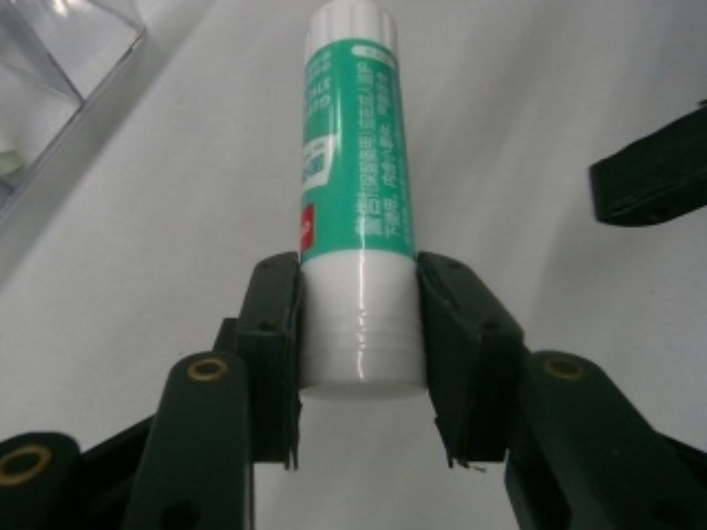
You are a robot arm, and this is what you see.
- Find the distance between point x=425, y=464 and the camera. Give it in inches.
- 5.8 in
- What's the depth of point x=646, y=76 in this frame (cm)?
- 19.6 cm
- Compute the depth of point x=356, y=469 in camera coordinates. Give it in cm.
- 14.5 cm
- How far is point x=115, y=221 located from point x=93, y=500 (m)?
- 0.121 m
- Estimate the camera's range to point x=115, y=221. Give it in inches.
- 6.3 in
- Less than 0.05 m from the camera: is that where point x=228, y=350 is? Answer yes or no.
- no
